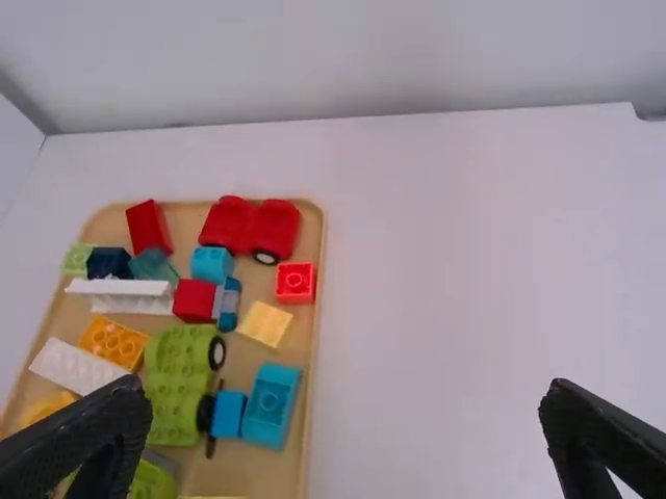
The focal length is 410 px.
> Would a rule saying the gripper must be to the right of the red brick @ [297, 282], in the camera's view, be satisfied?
yes
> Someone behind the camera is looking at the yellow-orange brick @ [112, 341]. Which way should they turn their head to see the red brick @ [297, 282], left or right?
right
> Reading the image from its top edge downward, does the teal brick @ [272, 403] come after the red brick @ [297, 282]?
yes
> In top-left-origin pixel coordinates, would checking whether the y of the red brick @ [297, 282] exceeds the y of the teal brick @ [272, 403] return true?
no
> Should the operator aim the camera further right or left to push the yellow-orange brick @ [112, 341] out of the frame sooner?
right
